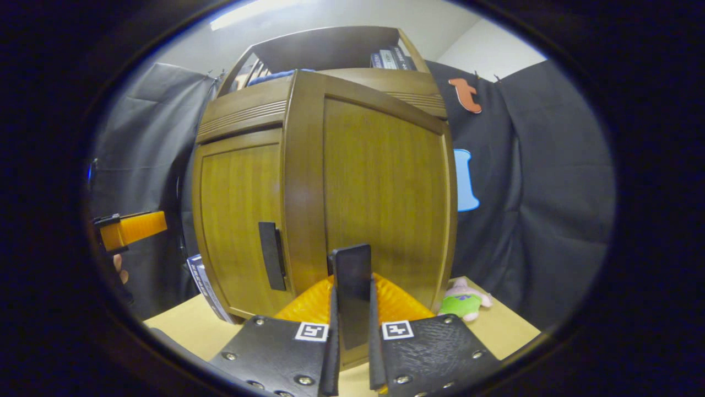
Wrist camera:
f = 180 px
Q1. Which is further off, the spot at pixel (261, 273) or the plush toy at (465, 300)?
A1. the plush toy at (465, 300)

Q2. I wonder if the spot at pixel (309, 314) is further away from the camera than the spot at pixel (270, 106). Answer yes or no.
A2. no

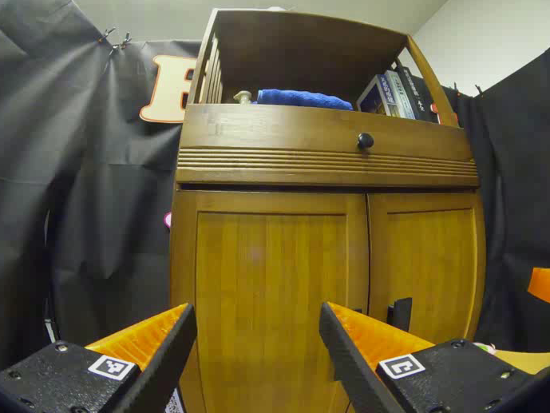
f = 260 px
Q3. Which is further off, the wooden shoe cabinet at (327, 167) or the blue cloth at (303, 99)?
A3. the blue cloth

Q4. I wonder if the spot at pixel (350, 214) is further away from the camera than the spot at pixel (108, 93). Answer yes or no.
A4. no

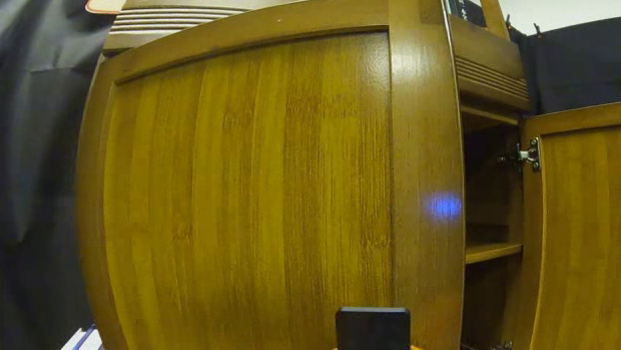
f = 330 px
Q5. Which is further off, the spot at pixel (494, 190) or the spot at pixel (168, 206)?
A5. the spot at pixel (494, 190)

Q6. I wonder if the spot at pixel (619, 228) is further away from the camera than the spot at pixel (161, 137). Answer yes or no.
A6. yes

